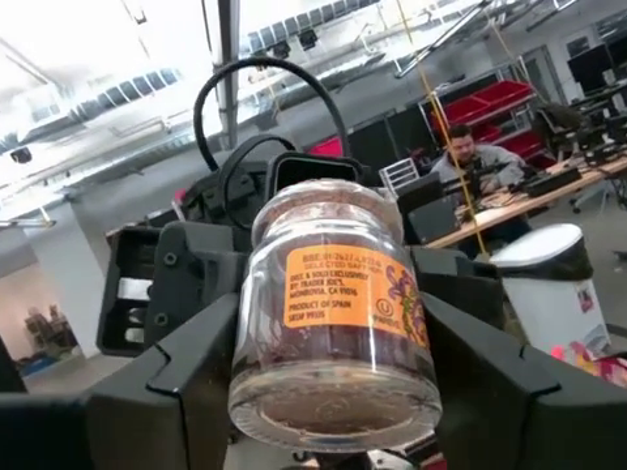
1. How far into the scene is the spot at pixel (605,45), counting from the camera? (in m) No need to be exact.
4.7 m
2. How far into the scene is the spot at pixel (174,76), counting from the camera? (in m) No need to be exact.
3.6 m
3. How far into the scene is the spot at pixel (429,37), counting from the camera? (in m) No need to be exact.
4.7 m
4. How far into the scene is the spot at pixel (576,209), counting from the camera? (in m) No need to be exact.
4.1 m
